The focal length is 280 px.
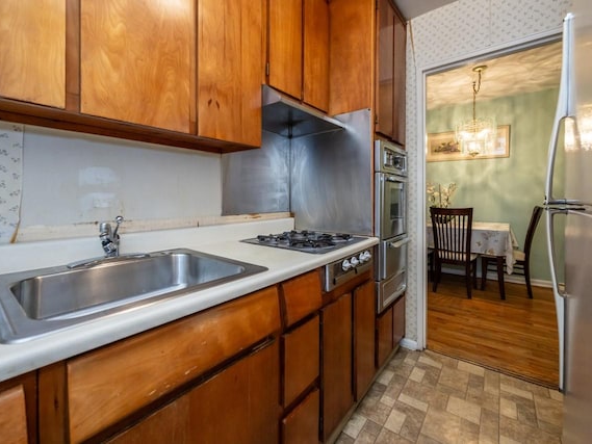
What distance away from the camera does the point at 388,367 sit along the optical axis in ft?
6.34

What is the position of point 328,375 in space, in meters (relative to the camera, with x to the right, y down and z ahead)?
(0.14, 0.66, 1.19)

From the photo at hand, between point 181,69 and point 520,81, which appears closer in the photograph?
point 181,69

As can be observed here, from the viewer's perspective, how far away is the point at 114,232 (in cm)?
104

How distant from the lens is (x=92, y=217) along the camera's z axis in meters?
1.10

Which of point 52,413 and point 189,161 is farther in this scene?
point 189,161

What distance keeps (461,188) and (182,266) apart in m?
4.30

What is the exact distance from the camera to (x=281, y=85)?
4.80 ft

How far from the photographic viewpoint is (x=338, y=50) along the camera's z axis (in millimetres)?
1818

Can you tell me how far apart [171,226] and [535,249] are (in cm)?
444

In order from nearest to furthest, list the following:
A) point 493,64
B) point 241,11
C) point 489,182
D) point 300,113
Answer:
point 241,11 → point 300,113 → point 493,64 → point 489,182

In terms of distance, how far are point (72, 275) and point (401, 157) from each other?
1.96m

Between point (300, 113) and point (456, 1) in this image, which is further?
point (456, 1)

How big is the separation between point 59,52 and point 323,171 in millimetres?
1399

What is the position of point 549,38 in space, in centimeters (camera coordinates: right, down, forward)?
(151, -109, 168)

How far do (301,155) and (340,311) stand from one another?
115 cm

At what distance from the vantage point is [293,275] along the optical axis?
0.97m

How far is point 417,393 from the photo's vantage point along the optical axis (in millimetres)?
1659

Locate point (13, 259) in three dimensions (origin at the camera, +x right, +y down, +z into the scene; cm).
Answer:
(-91, 12, 88)

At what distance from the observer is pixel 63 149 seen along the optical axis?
1026mm

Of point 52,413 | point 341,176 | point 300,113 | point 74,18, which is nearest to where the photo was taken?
point 52,413

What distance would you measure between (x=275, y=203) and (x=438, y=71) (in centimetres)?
156

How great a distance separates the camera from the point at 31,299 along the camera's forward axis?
2.66 feet
